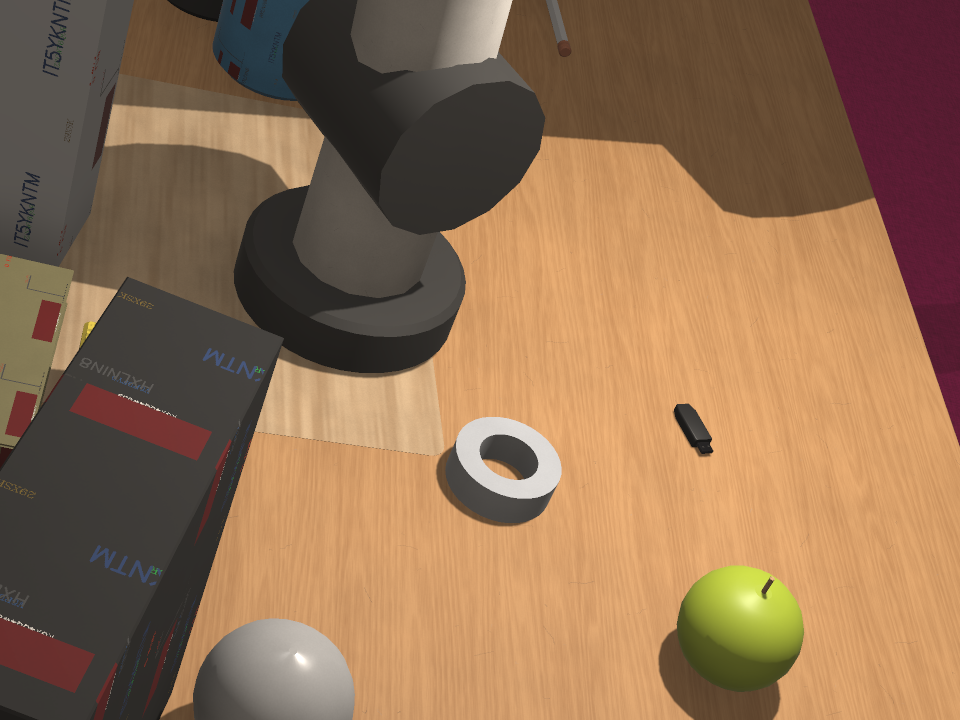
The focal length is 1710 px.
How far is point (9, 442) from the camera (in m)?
0.778
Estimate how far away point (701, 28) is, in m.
1.335
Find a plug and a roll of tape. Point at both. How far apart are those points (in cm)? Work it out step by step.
Plug: at (693, 428), depth ~ 96.3 cm
Roll of tape: at (493, 487), depth ~ 86.1 cm
Difference across the image ~ 11.7 cm
Depth difference = 96.3 - 86.1 = 10.2 cm
Total distance = sqrt(difference across the image**2 + depth difference**2) = sqrt(11.7**2 + 10.2**2) = 15.5 cm
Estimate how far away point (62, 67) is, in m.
0.821
